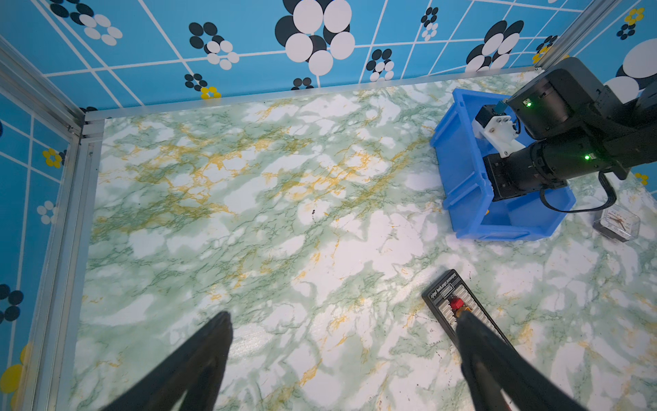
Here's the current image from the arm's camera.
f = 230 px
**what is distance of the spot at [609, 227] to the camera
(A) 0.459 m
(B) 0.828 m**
A

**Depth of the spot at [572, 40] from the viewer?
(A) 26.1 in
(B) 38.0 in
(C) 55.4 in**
A

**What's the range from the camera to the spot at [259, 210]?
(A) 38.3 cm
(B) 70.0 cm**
A

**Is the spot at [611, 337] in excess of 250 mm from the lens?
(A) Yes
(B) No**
A

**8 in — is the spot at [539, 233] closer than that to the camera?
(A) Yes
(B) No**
B

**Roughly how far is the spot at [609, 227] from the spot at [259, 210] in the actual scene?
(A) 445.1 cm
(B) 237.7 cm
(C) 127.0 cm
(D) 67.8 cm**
D

